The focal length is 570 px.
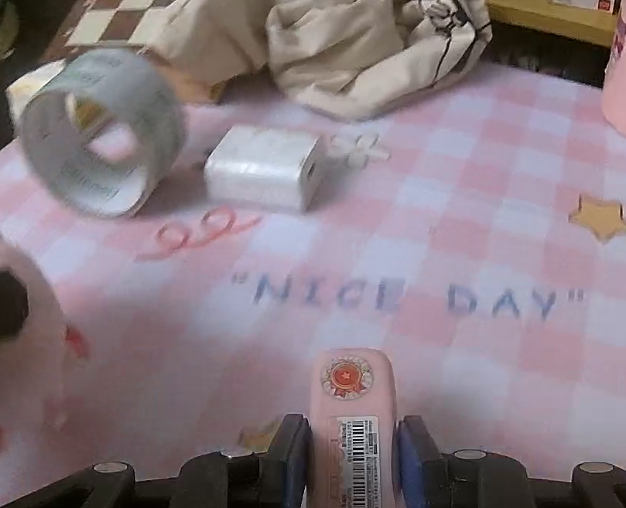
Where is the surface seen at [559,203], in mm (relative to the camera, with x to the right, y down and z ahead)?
(127, -28, 282)

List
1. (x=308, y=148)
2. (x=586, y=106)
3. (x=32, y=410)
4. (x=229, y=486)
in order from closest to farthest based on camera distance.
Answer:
(x=229, y=486)
(x=32, y=410)
(x=308, y=148)
(x=586, y=106)

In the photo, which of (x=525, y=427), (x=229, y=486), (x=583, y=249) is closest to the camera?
(x=229, y=486)

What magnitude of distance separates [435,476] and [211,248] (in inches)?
7.92

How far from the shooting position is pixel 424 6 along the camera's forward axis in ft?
1.174

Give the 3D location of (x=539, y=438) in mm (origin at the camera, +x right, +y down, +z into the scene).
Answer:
(81, 66, 188)

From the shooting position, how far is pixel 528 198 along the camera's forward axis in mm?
285

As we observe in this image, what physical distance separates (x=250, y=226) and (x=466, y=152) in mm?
130

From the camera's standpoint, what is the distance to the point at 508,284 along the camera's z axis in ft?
0.799

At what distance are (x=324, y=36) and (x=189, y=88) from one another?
0.095 meters

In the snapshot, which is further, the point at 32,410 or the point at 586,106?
the point at 586,106

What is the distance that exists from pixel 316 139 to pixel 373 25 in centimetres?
11.3

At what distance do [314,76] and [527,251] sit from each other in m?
0.184

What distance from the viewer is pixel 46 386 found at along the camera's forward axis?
14.5 cm

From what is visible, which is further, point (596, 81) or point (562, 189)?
point (596, 81)

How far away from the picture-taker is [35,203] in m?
0.320

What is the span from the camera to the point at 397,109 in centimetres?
35.8

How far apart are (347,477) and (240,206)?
200 millimetres

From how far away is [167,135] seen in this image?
0.272 metres

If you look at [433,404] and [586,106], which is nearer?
[433,404]

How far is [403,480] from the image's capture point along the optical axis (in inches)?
4.21

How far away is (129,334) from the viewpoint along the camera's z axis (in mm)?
241

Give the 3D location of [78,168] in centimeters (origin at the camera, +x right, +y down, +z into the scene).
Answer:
(-13.5, -5.0, 31.1)
